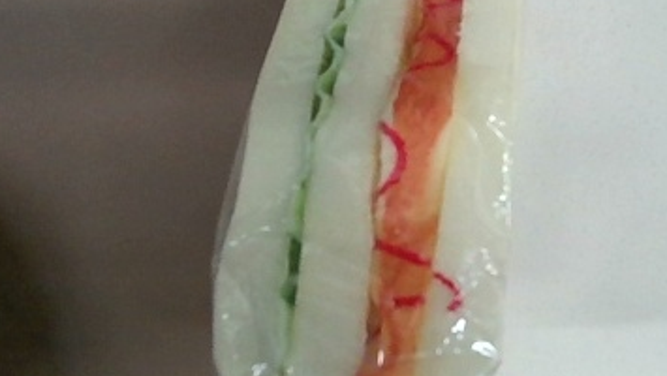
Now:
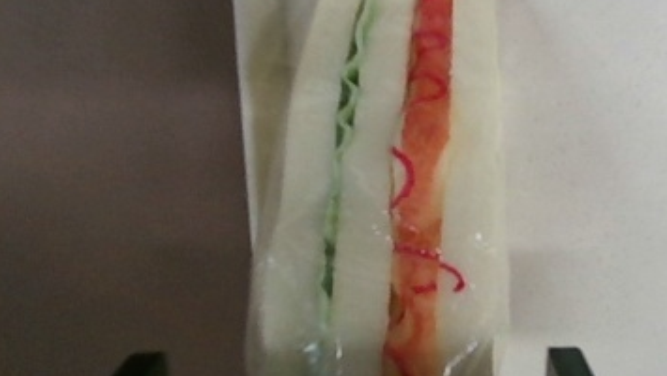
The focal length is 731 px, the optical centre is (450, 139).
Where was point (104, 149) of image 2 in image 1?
[237, 55]
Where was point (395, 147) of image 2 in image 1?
moved
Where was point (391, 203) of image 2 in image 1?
moved
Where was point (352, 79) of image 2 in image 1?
moved
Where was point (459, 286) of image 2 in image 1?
moved
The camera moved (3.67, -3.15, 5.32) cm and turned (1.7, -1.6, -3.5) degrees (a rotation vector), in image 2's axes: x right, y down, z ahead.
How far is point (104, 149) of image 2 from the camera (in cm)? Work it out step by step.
Match in image 1: (237, 55)
Lens distortion: small
Without the rotation = (237, 55) rotated by (-1.7, 1.6, 3.5) degrees = (264, 65)
Parallax in x = 264 - 104 = 160 px
Pixels from centre = 264 - 450 = -186 px
Depth = (focal length * move right - pixels from centre * move ahead) / parallax = (731 * 3.67 - (-186) * 5.32) / 160 = (2682.77 - (-989.52)) / 160 = 3672.29 / 160 = 23.0 cm
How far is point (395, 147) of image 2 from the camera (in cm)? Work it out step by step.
Match in image 1: it moved, so can't triangulate
Estimated depth ~ 15.9 cm
